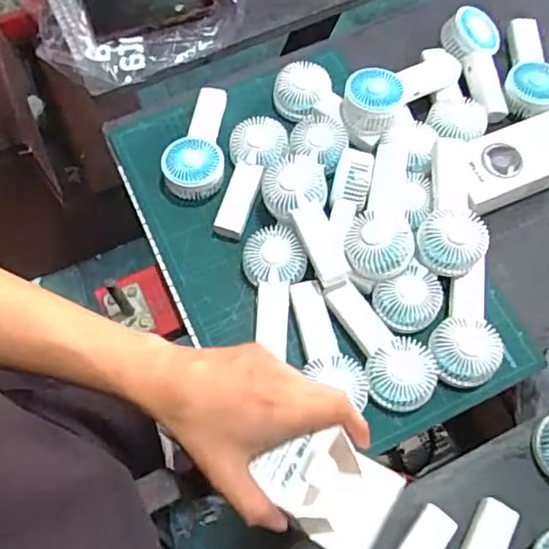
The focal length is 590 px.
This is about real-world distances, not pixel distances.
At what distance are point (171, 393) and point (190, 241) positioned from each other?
0.860ft

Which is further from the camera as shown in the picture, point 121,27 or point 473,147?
point 121,27

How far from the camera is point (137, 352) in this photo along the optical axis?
40.7 cm

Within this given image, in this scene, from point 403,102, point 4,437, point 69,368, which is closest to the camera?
point 4,437

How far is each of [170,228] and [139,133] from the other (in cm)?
12.7

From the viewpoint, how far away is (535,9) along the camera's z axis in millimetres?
745

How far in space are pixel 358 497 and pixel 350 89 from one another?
423 mm

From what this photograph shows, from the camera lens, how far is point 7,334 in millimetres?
390

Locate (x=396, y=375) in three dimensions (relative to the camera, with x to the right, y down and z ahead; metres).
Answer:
(0.112, 0.093, 0.547)

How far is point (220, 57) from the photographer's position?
0.750 metres

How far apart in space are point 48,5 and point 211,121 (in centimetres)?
27.9

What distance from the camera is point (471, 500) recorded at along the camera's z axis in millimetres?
538

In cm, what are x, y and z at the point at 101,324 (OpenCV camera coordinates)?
(-12.0, 3.5, 41.2)

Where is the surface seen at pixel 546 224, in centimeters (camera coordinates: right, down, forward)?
(29.5, -5.4, 64.1)

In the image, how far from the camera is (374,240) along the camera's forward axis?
56.2 cm

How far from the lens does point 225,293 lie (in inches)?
24.02

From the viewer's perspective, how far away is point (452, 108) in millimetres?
663

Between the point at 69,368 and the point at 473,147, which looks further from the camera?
the point at 473,147

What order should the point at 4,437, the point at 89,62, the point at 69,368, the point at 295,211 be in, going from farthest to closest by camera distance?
the point at 89,62, the point at 295,211, the point at 69,368, the point at 4,437

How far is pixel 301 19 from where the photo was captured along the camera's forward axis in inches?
30.14

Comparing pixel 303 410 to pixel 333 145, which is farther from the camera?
pixel 333 145

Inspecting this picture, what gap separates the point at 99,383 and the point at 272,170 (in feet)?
0.990

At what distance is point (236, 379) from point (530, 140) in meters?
0.432
